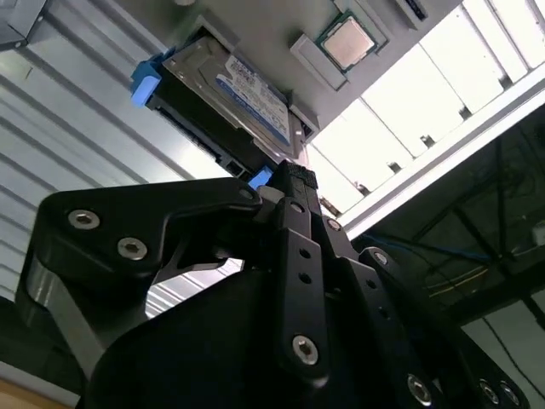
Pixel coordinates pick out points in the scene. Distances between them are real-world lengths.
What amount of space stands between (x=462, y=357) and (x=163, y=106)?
0.154 meters

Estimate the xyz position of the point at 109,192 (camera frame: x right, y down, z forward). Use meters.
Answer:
(-0.040, -0.002, 0.084)

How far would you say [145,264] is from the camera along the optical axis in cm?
7.1

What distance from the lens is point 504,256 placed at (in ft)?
4.167

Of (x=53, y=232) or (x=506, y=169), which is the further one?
(x=506, y=169)

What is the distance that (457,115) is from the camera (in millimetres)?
318

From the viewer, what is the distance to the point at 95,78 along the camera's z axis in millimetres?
308

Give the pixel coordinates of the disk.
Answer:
[349, 40]

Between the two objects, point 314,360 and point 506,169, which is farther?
point 506,169

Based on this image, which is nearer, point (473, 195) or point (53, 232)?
point (53, 232)

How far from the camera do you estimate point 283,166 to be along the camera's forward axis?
0.157m

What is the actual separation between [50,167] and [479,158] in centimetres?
128.6

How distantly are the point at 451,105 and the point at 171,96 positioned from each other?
269mm

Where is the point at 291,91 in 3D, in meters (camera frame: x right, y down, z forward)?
(0.018, -0.099, 0.299)

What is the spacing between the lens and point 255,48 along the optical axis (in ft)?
0.924

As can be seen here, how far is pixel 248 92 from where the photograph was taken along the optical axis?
22.0cm

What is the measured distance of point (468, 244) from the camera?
4.481 ft

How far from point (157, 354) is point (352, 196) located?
33.2cm
